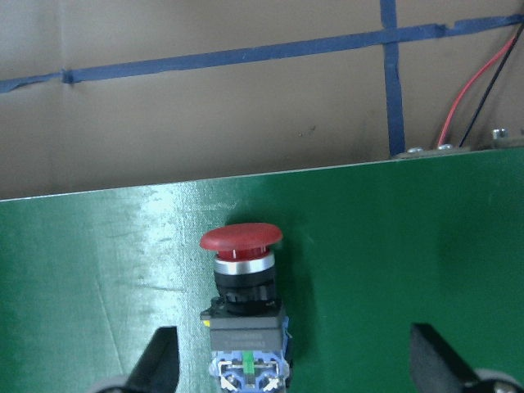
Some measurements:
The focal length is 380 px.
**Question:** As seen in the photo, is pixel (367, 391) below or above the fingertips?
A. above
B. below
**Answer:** B.

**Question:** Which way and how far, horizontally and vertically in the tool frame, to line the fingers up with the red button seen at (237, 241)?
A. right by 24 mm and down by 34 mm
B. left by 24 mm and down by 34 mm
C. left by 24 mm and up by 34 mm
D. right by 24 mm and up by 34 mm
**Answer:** C.

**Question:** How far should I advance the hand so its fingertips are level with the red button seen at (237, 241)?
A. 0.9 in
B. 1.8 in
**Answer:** A.

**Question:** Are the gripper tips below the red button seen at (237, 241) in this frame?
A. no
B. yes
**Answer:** B.

